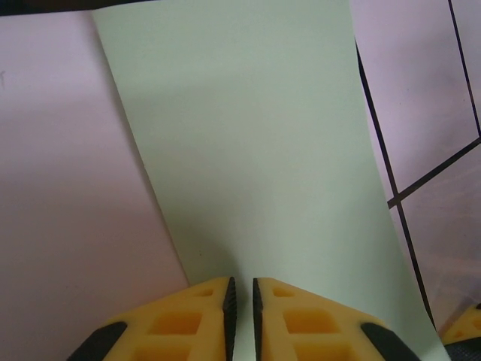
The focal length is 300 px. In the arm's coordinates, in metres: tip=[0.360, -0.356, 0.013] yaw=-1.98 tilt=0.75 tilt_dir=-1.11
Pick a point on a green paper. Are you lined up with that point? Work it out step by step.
Green paper: pixel (255, 150)
Spot straight below the gripper: (237, 288)
Error right in the image ≈ 0.006 m
Error up in the image ≈ 0.046 m
Image right, in the arm's axes = (cos(yaw), sin(yaw)) = (cos(-1.98), sin(-1.98)) = (-0.398, -0.917)
Image up, in the arm's axes = (-sin(yaw), cos(yaw)) = (0.917, -0.398)
Move = error right × image right + error up × image up = 0.006 × (-0.398, -0.917) + 0.046 × (0.917, -0.398) = (0.040, -0.024) m
Target = tip + move = (0.360, -0.356) + (0.040, -0.024) = (0.400, -0.380) m
Distance to move = √(0.040² + (-0.024)²) = 0.047 m
Lined up (within 0.02 m)? 0.047 ≥ 0.02, so no
